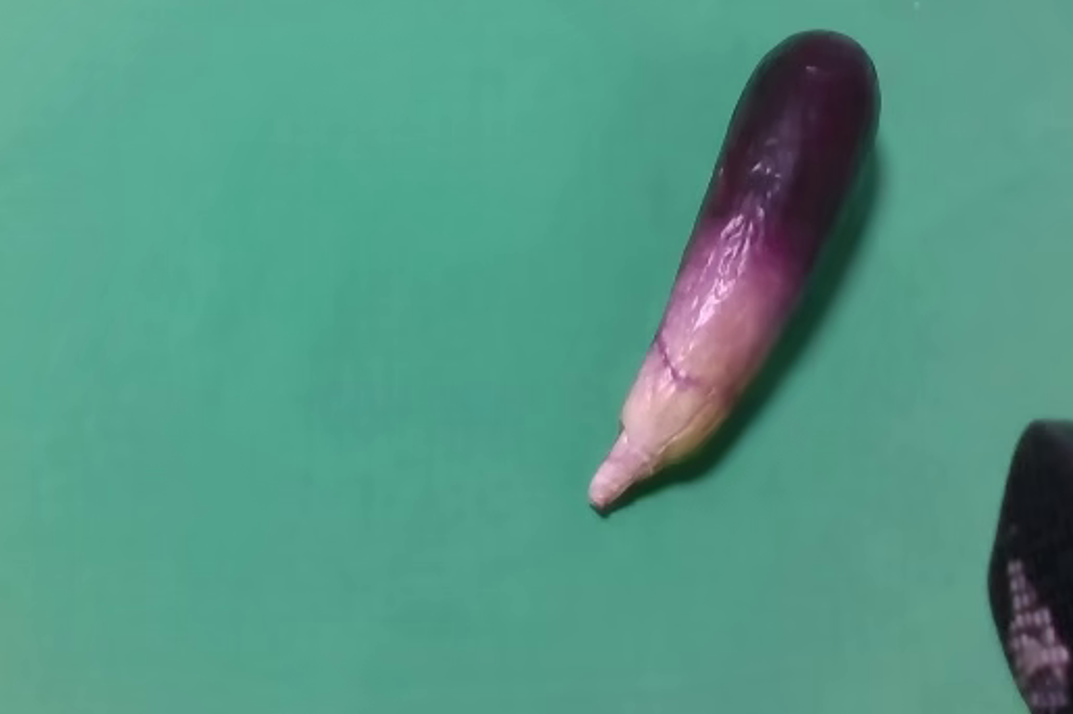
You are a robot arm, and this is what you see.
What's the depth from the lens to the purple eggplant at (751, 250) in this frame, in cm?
It's about 35.7 cm away.
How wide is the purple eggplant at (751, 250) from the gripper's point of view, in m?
About 0.034 m.
